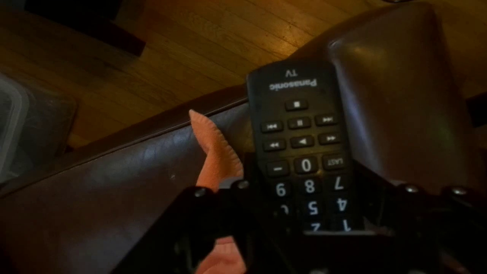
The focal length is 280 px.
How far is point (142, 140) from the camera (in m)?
0.45
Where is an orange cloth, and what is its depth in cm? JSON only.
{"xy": [222, 262], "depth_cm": 35.8}
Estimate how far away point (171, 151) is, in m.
0.44
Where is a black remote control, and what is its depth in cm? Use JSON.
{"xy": [303, 155], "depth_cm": 14.5}
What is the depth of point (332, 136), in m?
0.15
